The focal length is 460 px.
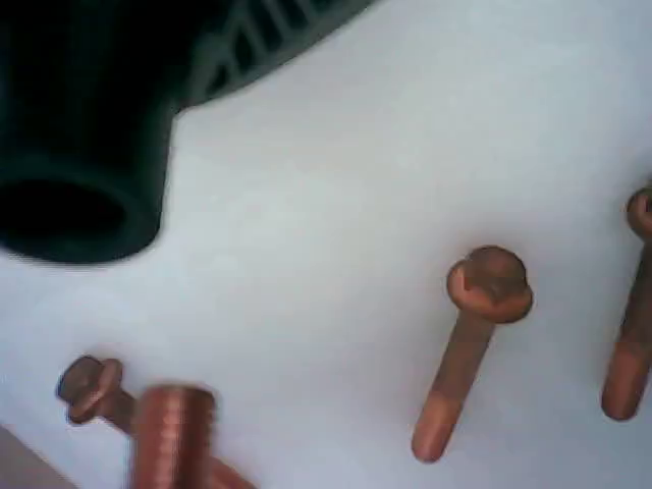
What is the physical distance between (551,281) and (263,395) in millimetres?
93

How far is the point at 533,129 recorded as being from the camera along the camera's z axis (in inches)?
4.35

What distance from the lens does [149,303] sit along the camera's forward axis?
0.139 m

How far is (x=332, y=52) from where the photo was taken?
108 millimetres

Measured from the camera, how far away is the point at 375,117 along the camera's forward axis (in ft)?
0.374

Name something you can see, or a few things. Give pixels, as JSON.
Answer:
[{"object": "black sleeve", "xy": [71, 194]}]

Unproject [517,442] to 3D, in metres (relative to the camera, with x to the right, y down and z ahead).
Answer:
(0.057, 0.062, 0.146)

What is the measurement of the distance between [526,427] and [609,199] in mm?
74

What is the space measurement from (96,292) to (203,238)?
0.038 meters

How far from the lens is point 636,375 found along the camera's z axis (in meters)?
0.119

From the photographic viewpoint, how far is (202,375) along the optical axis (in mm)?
146

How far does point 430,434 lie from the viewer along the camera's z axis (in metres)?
0.134

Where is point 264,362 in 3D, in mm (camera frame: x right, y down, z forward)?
(-23, 36, 143)

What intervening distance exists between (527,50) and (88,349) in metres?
0.148

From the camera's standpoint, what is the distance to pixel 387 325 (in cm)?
13.5
